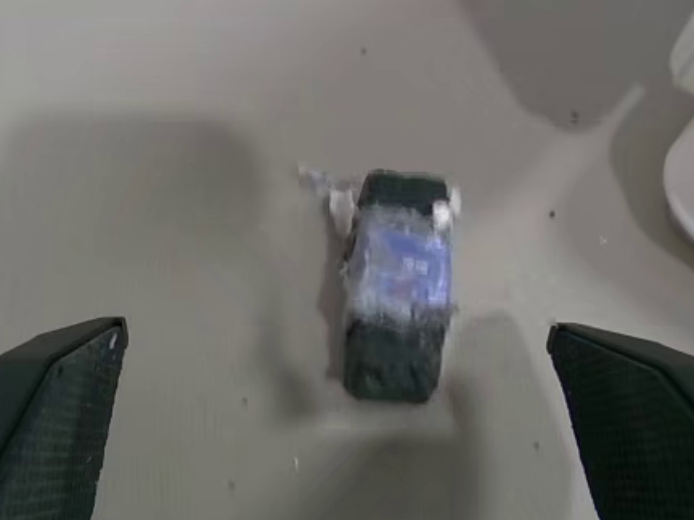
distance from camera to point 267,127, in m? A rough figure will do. about 0.13 metres
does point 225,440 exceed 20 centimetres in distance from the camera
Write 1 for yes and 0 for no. 0
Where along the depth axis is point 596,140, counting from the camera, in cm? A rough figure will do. about 14 centimetres
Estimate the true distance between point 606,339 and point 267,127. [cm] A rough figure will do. about 8 centimetres
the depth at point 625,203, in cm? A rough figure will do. about 13 centimetres
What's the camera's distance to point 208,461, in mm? about 102 millimetres
